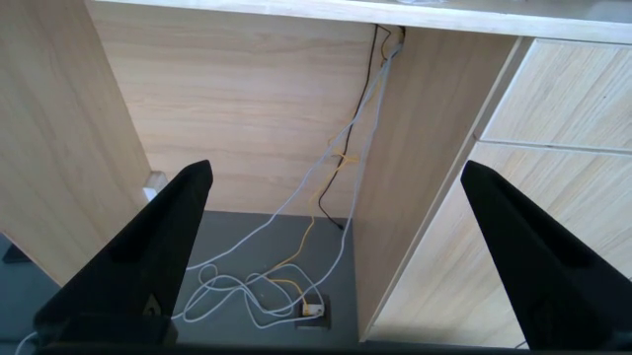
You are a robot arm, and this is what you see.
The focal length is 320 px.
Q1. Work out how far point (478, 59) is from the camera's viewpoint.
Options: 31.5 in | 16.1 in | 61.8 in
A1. 16.1 in

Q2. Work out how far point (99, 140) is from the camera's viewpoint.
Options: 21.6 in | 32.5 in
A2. 32.5 in

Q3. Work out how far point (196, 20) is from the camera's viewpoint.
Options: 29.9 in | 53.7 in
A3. 29.9 in

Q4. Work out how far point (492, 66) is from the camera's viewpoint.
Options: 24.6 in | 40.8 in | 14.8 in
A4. 14.8 in

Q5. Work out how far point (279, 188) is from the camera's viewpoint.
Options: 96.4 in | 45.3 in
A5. 45.3 in

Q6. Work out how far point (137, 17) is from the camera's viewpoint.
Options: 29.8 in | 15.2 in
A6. 29.8 in

